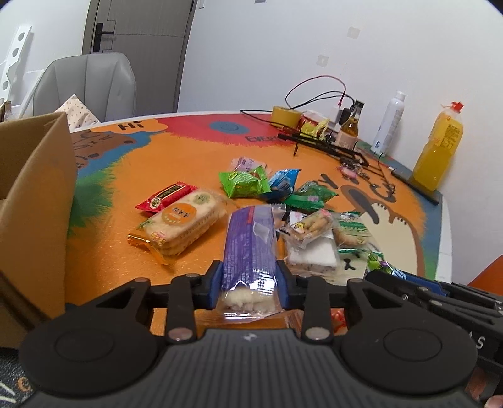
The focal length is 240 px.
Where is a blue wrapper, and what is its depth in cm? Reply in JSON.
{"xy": [282, 183], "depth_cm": 28.4}
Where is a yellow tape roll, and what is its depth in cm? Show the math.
Location: (289, 118)
Edges: (271, 113), (299, 120)
Apparent size = √((299 − 271)² + (120 − 113)²) = 29 px
Physical size ≈ 7.5 cm
Distance = focal length × physical size ÷ apparent size = 240 × 7.5 ÷ 29 = 62.1 cm
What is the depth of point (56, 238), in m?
0.130
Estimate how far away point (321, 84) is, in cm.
88.0
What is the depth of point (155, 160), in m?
0.324
